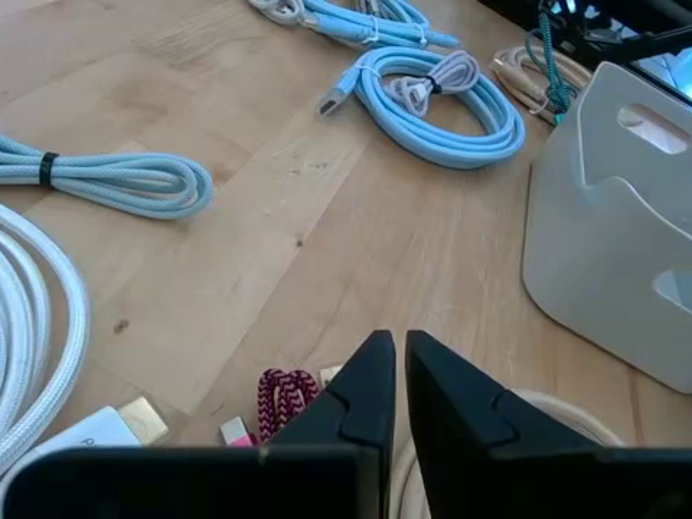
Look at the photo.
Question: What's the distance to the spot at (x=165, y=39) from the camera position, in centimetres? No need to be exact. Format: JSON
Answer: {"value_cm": 28}

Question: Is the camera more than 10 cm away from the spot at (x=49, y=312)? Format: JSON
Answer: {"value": true}

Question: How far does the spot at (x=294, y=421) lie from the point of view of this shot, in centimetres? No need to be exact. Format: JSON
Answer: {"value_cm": 6}

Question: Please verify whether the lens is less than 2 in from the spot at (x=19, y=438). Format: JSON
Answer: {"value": false}

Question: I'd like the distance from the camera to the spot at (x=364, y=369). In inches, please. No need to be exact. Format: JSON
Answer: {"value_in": 3}

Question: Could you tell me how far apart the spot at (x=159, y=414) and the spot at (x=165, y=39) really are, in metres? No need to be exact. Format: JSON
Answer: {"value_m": 0.23}

